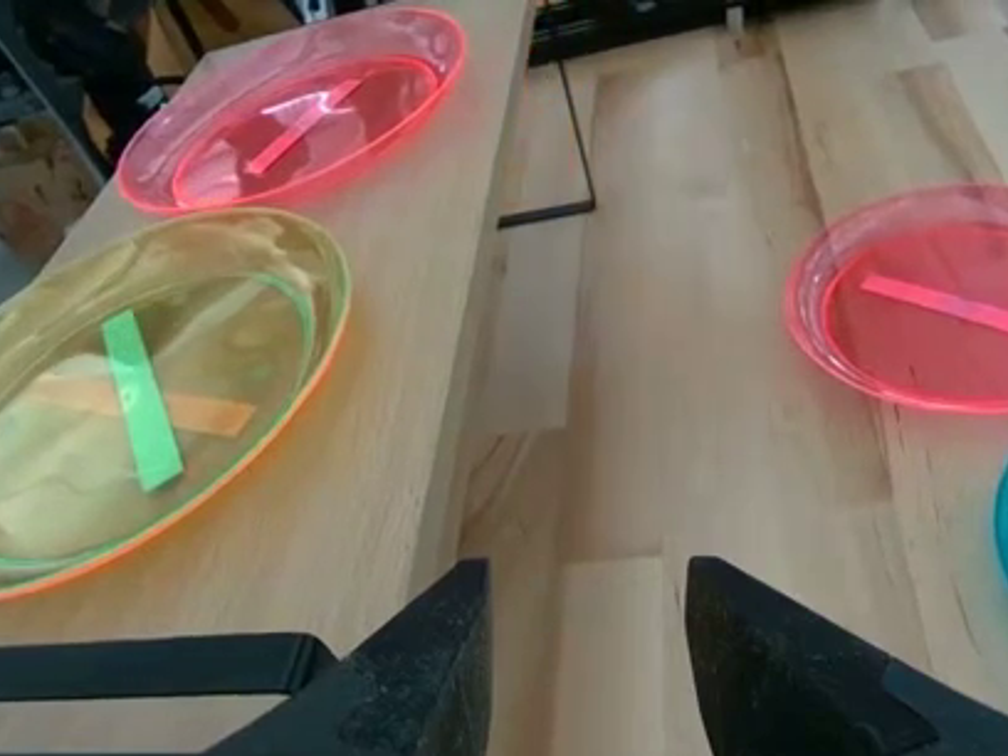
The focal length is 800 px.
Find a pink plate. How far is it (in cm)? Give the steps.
Position in the image: (285, 122)
Edge pixels: (118, 174), (462, 51)
Size in the image = √((462 - 118)² + (174 - 51)²) = 365 px
True size ≈ 15.5 cm
Depth = focal length × true size / size in the image = 800 × 15.5 / 365 = 34.0 cm
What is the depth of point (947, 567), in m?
0.298
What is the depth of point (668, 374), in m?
0.402
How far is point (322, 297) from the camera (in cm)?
24.6
